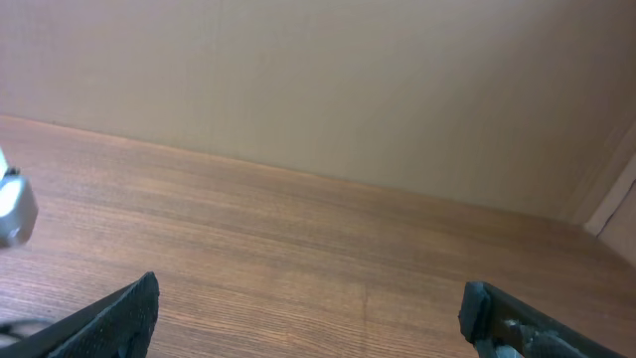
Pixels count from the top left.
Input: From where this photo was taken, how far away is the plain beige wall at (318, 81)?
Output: approx. 0.571 m
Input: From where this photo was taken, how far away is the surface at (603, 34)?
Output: approx. 0.522 m
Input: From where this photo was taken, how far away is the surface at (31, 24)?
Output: approx. 0.558 m
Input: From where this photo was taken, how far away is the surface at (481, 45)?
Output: approx. 0.535 m
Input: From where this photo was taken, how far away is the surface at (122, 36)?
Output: approx. 0.558 m
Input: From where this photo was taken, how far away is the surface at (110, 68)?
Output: approx. 0.580 m
